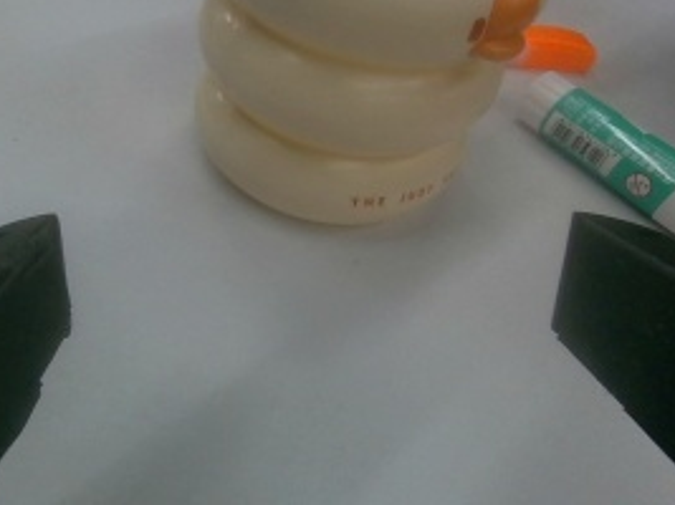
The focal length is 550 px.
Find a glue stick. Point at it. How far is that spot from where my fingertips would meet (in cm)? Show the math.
Where the fingertips would meet: pixel (305, 238), depth ≈ 11.4 cm
Glue stick: pixel (635, 162), depth ≈ 21.4 cm
Forward = object depth - fingertip depth = 21.4 - 11.4 = 10.0 cm
Right of the fingertips ≈ 13.8 cm
Down from the fingertips ≈ -2.3 cm
Distance = √(forward² + right² + down²) = √(10.0² + 13.8² + (-2.3)²) = 17.2 cm
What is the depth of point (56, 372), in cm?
15.0
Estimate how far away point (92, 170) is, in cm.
20.1
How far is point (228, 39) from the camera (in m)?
0.162
